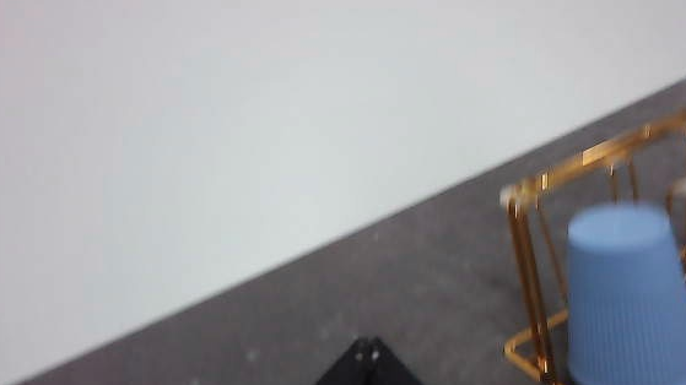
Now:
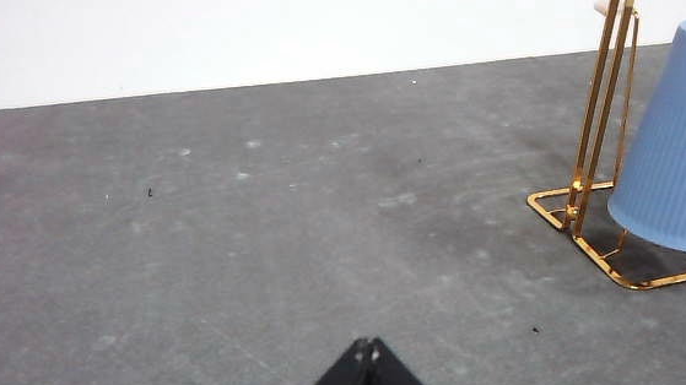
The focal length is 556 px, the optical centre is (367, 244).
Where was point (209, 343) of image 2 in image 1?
out of view
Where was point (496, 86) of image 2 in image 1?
[448, 222]
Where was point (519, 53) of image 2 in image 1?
[460, 175]
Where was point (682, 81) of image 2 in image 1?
[585, 274]
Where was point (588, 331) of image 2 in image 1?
out of view
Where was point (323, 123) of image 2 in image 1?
[308, 311]
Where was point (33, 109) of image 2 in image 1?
[50, 373]
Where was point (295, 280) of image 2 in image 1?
out of view
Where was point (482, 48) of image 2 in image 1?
[426, 183]
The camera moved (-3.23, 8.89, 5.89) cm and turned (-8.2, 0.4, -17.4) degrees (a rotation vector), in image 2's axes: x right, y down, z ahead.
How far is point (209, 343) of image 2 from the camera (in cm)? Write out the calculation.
In image 1: out of view, so can't triangulate
Depth by eye ≈ 30.3 cm
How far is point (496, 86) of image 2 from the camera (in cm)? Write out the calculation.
In image 1: (448, 222)
Lens distortion: small
Without the rotation = (448, 222) rotated by (8.2, -0.4, 17.4) degrees = (460, 168)
Parallax in y = 168 - 86 = 82 px
Pixels from centre = 168 - 244 = -76 px
Depth = (focal length · move down - pixels from centre · move ahead) / parallax = (556 · 8.89 - (-76) · 5.89) / 82 = (4942.84 - (-447.64)) / 82 = 5390.48 / 82 = 65.7 cm
